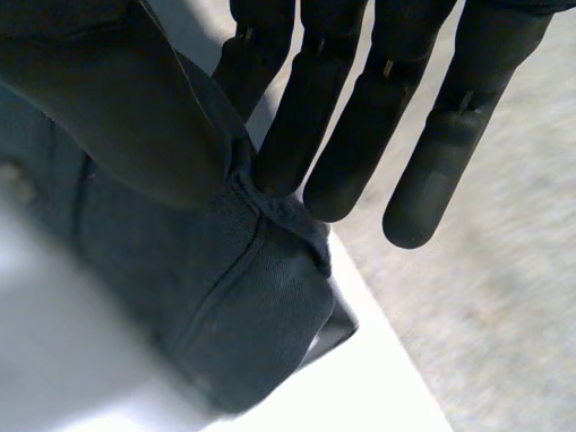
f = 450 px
The point at x=446, y=67 and the point at x=267, y=407: which of them is farther from the lens?

The point at x=446, y=67.

Say how far the point at x=446, y=67 is from the point at x=560, y=381. (in centimetres) No need to be exact.

Roughly 41cm.

Looking at this photo, what's the depth of the point at x=544, y=66? (in centimetres) No need to be exact.

Roughly 53cm.

Work out whether the point at x=274, y=417 or the point at x=561, y=431 is the more distant one.

The point at x=561, y=431.

Say the depth of the point at x=509, y=395. (in centimetres) No need to be exact.

Roughly 57cm.

